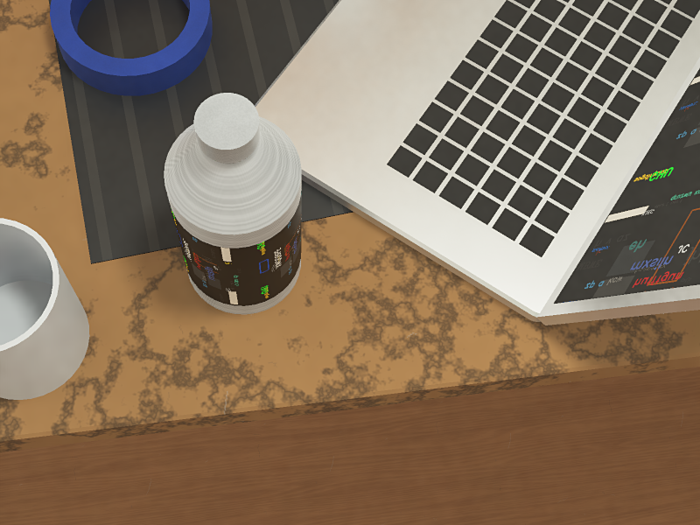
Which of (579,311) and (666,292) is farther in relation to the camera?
(579,311)

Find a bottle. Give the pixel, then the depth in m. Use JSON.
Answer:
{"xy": [236, 206], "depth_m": 0.524}

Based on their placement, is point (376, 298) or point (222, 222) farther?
point (376, 298)

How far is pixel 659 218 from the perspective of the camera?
60.0 cm

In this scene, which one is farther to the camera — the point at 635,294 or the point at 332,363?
the point at 332,363

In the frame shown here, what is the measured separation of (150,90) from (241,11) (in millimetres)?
85

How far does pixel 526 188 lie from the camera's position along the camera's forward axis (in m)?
0.668

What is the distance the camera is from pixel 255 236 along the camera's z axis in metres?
0.541

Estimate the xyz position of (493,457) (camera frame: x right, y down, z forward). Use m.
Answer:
(0.181, 0.247, 1.371)

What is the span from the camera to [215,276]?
1.941 ft

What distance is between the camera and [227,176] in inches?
20.23

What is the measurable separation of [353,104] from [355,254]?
0.098m

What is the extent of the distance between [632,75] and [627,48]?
0.068ft

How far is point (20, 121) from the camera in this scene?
68.6 cm

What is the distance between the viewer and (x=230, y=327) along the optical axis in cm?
64.1

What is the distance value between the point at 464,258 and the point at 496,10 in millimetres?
181

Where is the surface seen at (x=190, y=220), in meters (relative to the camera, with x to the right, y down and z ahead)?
(-0.079, -0.021, 0.534)

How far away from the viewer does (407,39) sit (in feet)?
2.318
